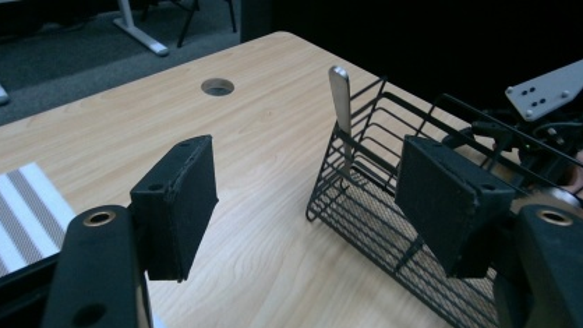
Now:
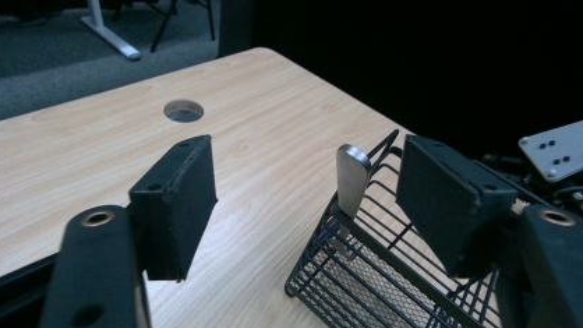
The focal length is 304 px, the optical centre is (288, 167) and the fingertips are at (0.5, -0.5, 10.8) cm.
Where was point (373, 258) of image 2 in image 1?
[378, 193]
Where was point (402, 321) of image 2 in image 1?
[402, 239]
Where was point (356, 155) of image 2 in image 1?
[340, 71]
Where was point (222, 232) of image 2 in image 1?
[255, 176]
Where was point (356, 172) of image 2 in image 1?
[341, 84]
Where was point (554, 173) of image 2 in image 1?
[531, 113]
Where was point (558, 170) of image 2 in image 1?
[534, 111]
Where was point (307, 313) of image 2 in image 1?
[324, 233]
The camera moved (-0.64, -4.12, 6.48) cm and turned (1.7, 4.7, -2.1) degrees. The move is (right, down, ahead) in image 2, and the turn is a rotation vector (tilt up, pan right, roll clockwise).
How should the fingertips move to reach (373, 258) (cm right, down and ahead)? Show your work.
Same point in image 1: (378, 193)
Lens distortion: small
Corrected for the turn = (378, 193) rotated by (-1.7, -4.7, 2.1) degrees = (351, 204)
Parallax in y = 204 - 258 = -54 px
Pixels from centre = 204 - 167 = 37 px
Depth = (focal length * move down - pixels from centre * move ahead) / parallax = (304 * (-4.12) - 37 * 6.48) / (-54) = (-1252.48 - 239.76) / (-54) = -1492.24 / (-54) = 27.6 cm
Right of the camera = (x - centre x) * depth / focal length = (373 - 288) * 27.6 / 304 = 7.7 cm
Down from the camera = (y - centre y) * depth / focal length = (258 - 167) * 27.6 / 304 = 8.3 cm
Offset = (right, down, depth) - fingertips = (7.7, 8.3, 27.6) - (0.5, -0.5, 10.8) = (7.2, 8.8, 16.8) cm
If I closed now, would that point be between the fingertips? no
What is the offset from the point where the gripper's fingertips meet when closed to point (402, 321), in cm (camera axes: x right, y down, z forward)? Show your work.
Same point in image 1: (402, 239)
Lens distortion: small
Corrected for the turn = (402, 239) rotated by (-1.7, -4.7, 2.1) degrees = (372, 250)
Parallax in y = 250 - 321 = -71 px
Pixels from centre = 250 - 167 = 83 px
Depth = (focal length * move down - pixels from centre * move ahead) / parallax = (304 * (-4.12) - 83 * 6.48) / (-71) = (-1252.48 - 537.84) / (-71) = -1790.32 / (-71) = 25.2 cm
Right of the camera = (x - centre x) * depth / focal length = (402 - 288) * 25.2 / 304 = 9.4 cm
Down from the camera = (y - centre y) * depth / focal length = (321 - 167) * 25.2 / 304 = 12.8 cm
Offset = (right, down, depth) - fingertips = (9.4, 12.8, 25.2) - (0.5, -0.5, 10.8) = (8.9, 13.3, 14.4) cm
If I closed now, would that point be between the fingertips? no
